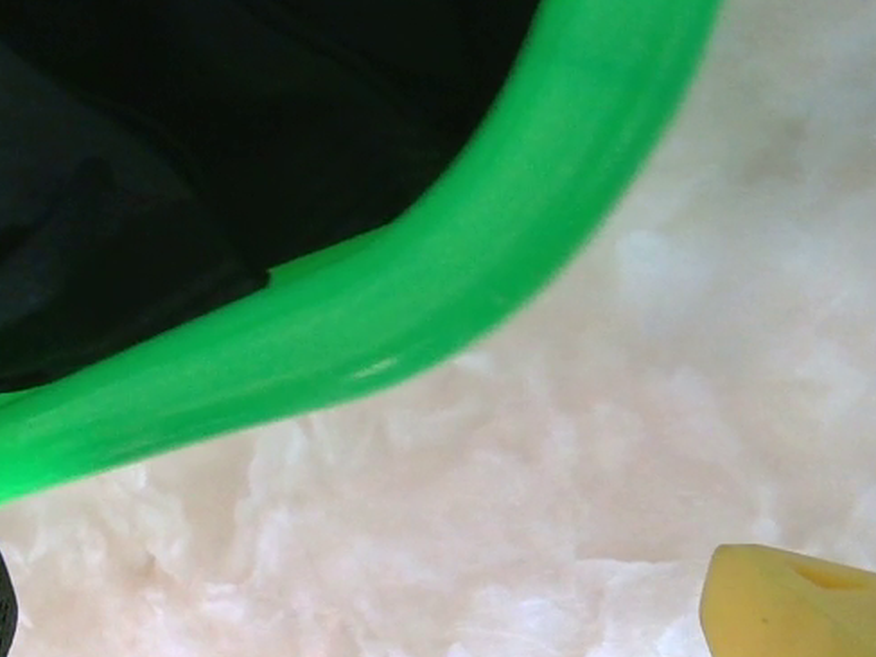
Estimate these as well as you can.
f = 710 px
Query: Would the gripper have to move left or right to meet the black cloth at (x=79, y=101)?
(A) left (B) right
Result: A
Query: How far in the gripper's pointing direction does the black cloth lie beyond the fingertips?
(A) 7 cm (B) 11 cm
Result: A
